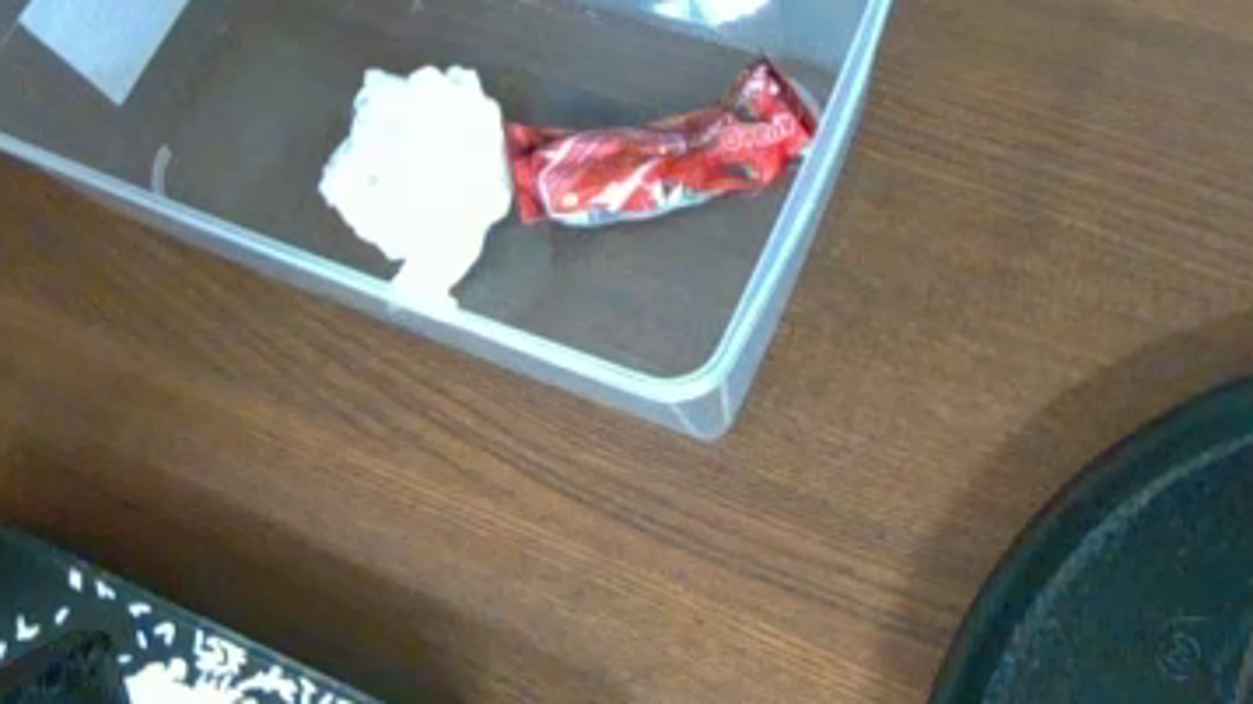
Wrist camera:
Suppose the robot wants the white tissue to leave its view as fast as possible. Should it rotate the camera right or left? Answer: right
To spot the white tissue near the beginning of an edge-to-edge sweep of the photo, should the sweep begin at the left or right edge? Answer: left
